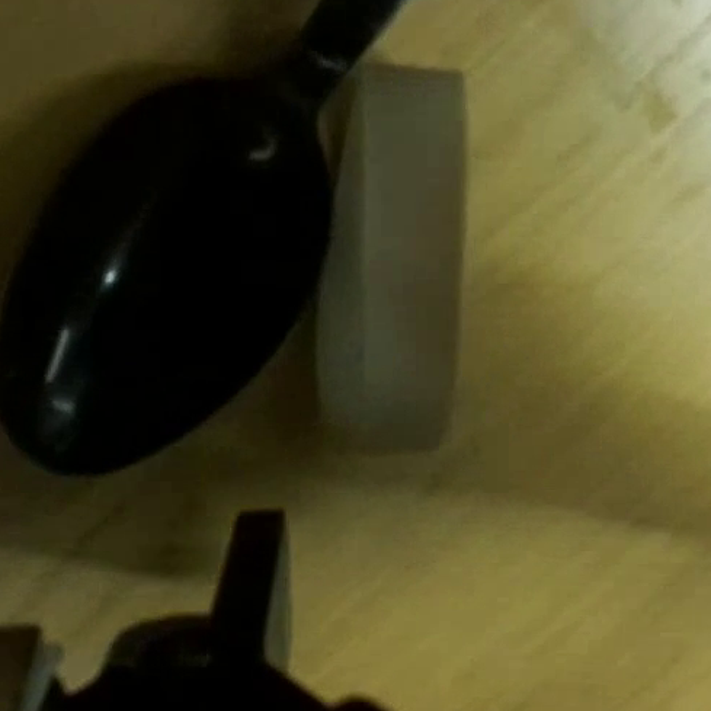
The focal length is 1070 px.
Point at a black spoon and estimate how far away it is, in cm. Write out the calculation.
Location: (163, 279)
Edge pixels: (112, 122), (328, 222)
Span in the image = √((328 − 112)² + (222 − 122)²) = 238 px
True span ≈ 3.0 cm
Distance = focal length × true span ÷ span in the image = 1070 × 3.0 ÷ 238 = 13.5 cm
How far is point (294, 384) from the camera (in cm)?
16.2
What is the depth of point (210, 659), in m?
0.115
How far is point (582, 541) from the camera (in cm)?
17.8
